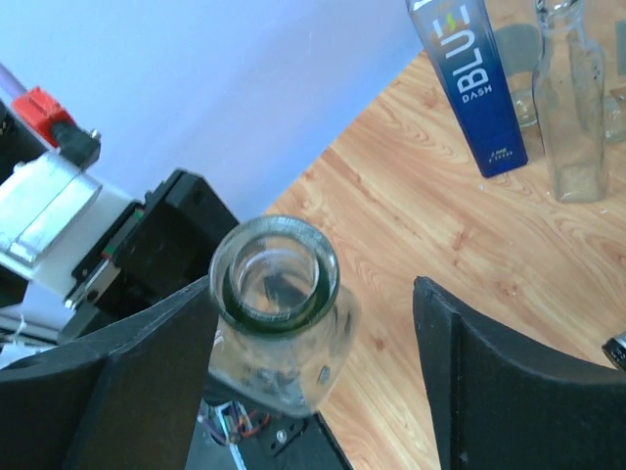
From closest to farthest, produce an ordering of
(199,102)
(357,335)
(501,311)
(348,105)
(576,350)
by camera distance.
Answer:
(576,350)
(501,311)
(357,335)
(199,102)
(348,105)

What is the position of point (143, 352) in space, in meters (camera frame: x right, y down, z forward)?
(-0.036, 0.025, 0.091)

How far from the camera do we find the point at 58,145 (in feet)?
0.671

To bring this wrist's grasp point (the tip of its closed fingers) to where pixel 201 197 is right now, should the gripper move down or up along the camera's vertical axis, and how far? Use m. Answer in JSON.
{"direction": "up", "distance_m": 0.039}

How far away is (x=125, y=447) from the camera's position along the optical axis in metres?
0.084

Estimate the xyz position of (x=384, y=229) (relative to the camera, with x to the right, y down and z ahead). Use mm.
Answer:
(105, -8, 610)

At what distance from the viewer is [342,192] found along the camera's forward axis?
68.9 cm

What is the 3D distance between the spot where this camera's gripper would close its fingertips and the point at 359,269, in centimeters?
46.0

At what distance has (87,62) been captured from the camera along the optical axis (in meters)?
0.560

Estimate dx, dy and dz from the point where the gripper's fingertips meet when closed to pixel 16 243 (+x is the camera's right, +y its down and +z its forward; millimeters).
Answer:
(-118, -15, 21)

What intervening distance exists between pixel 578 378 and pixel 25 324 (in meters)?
0.739

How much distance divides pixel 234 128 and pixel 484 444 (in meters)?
0.687

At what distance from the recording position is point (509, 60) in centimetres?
55.0

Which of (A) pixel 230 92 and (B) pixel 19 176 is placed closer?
(B) pixel 19 176

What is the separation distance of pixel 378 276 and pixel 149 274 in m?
0.395

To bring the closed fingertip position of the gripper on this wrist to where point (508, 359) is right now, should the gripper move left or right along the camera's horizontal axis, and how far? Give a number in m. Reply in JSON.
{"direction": "right", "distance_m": 0.034}

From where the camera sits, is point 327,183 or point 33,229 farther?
point 327,183

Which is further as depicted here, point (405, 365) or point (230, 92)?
point (230, 92)

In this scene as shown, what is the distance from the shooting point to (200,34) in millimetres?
604

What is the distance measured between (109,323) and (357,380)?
0.387m

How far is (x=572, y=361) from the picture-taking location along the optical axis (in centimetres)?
7.3

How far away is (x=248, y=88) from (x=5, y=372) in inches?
26.31

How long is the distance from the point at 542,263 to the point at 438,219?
0.476 ft

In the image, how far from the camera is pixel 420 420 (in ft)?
1.531

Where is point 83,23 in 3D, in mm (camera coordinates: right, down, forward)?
(-287, -264, 535)

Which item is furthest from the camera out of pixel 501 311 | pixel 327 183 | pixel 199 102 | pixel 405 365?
pixel 327 183

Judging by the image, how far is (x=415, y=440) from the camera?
1.509 ft
